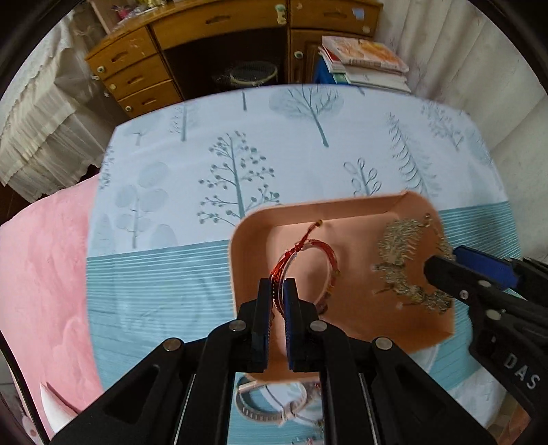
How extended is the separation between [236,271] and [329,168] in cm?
14.0

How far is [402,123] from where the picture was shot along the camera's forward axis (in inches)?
8.68

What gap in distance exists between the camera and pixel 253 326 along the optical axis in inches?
3.13

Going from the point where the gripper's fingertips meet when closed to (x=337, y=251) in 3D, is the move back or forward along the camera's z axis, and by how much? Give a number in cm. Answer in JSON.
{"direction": "forward", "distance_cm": 5.3}

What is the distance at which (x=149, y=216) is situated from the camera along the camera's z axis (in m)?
0.205

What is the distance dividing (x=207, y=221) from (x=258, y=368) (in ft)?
0.517

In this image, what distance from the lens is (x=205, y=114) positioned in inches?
9.30

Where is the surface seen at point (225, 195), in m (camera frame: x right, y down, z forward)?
(-0.047, -0.037, 0.205)

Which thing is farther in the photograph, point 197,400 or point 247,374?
point 247,374

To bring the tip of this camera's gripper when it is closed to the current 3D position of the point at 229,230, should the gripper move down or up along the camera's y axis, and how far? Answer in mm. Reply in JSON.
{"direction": "up", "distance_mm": 37}

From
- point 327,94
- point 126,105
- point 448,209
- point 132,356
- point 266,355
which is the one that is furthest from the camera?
point 126,105

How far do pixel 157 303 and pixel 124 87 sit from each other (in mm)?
1011

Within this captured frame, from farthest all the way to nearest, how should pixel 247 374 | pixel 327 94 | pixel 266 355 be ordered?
pixel 327 94, pixel 247 374, pixel 266 355

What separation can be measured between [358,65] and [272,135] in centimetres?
49.2

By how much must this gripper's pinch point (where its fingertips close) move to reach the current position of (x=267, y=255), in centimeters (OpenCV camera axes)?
(-0.5, -1.4, 5.5)

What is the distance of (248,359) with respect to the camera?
68mm

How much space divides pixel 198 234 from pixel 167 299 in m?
0.073

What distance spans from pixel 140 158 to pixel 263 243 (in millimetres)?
202

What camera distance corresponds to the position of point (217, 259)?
19.0cm

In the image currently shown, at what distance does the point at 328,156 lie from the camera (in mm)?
210

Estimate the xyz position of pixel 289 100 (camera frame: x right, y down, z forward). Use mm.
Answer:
(22, -171, 234)

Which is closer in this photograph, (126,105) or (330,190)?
(330,190)

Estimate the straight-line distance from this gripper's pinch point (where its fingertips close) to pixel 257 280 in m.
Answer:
0.049

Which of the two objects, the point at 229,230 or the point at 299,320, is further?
the point at 229,230

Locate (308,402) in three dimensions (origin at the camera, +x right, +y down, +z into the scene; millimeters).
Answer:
(34, 162, 151)

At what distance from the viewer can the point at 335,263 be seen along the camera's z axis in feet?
0.550

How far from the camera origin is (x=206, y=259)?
191 mm
